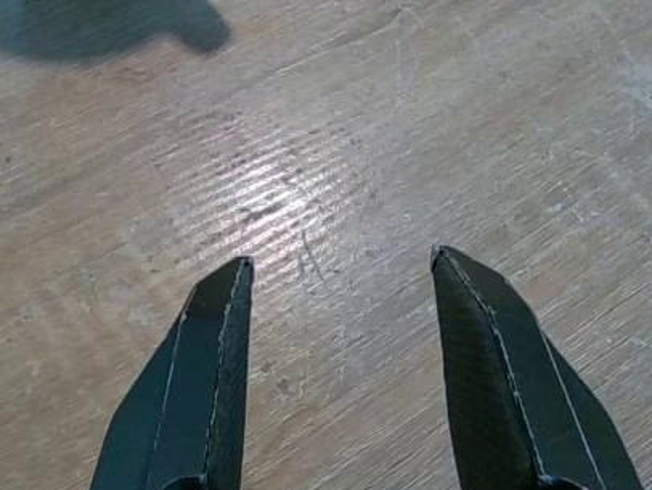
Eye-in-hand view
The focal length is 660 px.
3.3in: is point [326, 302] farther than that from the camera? Yes
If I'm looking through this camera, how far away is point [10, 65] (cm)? 20.3
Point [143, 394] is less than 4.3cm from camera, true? No
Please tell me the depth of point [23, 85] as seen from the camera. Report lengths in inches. 7.9
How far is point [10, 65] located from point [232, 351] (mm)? 164
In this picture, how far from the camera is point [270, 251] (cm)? 18.3
